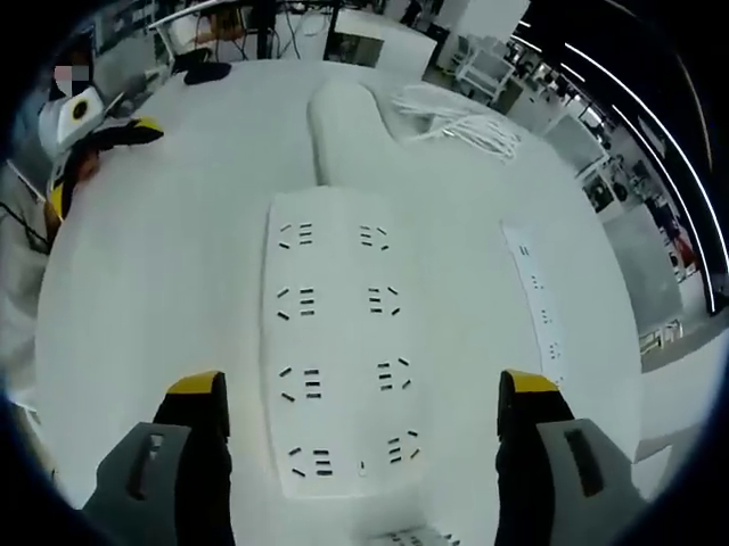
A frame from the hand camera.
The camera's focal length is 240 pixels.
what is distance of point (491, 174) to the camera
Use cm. 29.9 cm
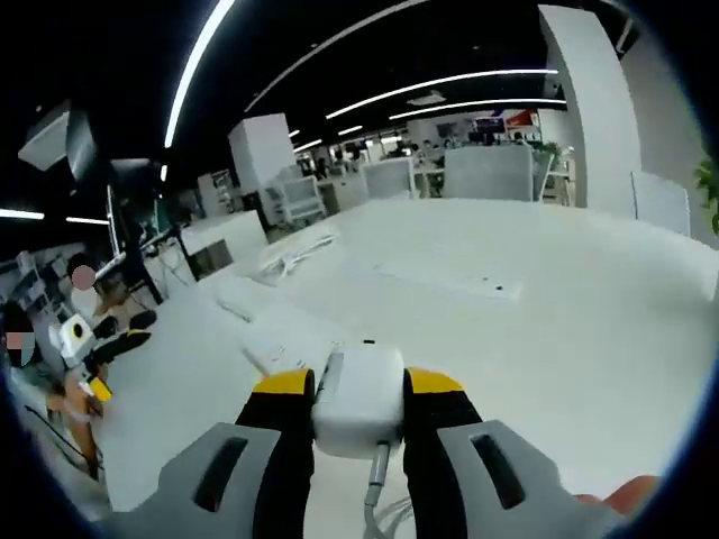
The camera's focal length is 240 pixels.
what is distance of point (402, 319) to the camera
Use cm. 29.0 cm
